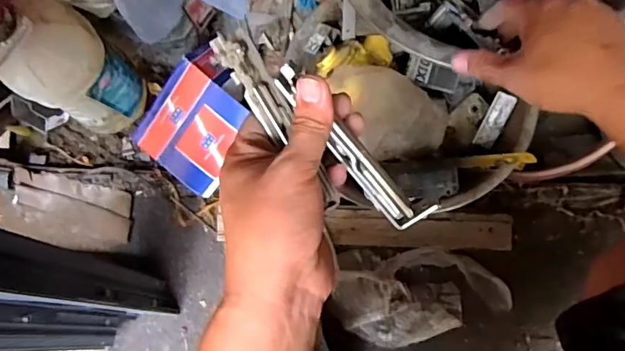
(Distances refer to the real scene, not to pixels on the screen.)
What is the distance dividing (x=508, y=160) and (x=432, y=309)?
282 millimetres

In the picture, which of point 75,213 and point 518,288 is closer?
point 518,288

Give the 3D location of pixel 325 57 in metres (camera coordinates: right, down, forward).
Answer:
(0.019, -0.172, 0.720)

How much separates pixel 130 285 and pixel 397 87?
19.32 inches

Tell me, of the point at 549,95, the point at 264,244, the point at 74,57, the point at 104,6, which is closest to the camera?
the point at 264,244

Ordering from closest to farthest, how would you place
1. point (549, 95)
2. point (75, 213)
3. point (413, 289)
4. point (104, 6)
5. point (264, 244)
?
1. point (264, 244)
2. point (549, 95)
3. point (104, 6)
4. point (413, 289)
5. point (75, 213)

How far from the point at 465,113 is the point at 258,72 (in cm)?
51.9

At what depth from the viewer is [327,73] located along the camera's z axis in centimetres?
68.6

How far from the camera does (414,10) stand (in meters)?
0.595

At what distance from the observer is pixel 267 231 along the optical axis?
0.280 meters

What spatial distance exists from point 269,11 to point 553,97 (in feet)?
1.937

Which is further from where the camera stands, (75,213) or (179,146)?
(75,213)

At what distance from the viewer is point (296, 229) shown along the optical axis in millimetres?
281

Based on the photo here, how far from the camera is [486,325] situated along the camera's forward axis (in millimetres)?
807

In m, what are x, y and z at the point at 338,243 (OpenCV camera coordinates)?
(0.044, 0.116, 0.829)

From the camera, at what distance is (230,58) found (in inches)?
13.40

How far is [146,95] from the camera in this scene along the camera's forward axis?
0.880 meters

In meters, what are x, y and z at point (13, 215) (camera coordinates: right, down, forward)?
(-0.568, 0.077, 0.922)

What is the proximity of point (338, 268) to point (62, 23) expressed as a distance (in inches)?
22.09

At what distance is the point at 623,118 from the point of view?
1.165ft

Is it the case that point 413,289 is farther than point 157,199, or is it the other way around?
point 157,199

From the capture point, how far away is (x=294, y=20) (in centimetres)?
86.3

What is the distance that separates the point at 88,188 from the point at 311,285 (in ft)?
2.412
